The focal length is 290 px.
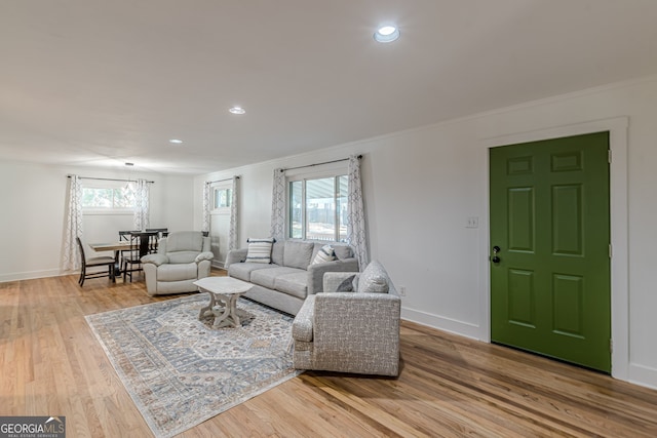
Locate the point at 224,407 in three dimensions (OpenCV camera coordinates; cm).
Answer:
(-73, 132, 203)

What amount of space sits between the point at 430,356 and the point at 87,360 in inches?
127

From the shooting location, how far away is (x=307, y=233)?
5223 mm

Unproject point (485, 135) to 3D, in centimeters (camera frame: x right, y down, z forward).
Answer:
(171, -91, 315)

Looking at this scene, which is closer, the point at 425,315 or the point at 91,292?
the point at 425,315

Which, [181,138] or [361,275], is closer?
[361,275]

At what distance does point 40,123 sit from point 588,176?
580 cm

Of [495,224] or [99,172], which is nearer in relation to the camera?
[495,224]

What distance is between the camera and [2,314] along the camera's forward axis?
3.89 meters

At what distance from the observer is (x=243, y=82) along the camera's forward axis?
2.38m

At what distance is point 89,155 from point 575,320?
733 centimetres

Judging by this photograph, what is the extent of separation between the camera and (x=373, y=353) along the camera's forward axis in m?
2.41

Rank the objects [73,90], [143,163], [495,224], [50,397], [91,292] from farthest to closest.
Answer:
[143,163] → [91,292] → [495,224] → [73,90] → [50,397]

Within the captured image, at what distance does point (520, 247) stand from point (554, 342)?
919 millimetres

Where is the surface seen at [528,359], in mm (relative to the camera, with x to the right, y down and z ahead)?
(1911, 1346, 2766)

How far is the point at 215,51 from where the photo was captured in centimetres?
192

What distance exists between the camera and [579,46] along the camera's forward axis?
1890 mm

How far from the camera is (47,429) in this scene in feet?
6.03

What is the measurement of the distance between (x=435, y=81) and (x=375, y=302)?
188 cm

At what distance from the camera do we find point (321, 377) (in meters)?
2.44

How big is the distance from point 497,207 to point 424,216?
81cm

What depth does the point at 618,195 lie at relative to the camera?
243 centimetres

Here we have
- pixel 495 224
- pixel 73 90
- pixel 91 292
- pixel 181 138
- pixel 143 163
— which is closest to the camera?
pixel 73 90
